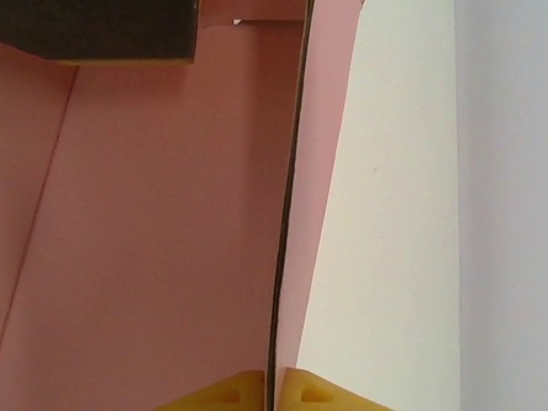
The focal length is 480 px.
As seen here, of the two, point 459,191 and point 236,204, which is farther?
point 459,191

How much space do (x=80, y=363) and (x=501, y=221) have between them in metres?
0.474

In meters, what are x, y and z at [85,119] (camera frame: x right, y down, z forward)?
(-0.066, -0.030, 0.166)

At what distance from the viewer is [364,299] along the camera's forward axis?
33.7 cm

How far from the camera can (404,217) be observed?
384 mm

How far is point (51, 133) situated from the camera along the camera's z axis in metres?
0.165

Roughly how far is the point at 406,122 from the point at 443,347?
0.745 ft

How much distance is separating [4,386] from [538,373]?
540 mm

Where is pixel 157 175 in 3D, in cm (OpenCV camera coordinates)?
(-3.8, -1.0, 15.8)

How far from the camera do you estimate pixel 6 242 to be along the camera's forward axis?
0.512 feet

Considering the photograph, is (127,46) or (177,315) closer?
(127,46)

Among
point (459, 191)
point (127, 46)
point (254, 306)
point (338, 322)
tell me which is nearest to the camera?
point (127, 46)

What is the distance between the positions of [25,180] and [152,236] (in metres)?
0.048

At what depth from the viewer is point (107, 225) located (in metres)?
0.158

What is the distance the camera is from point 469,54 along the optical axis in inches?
19.32

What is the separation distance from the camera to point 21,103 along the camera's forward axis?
0.499 feet

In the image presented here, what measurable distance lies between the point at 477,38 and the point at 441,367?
0.325 meters

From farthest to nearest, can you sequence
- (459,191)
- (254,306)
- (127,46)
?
1. (459,191)
2. (254,306)
3. (127,46)

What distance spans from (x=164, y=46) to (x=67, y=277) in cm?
9.1

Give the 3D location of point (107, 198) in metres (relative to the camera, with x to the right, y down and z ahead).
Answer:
(-0.056, -0.002, 0.160)

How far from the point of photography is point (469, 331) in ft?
1.849

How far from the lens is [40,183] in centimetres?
16.4
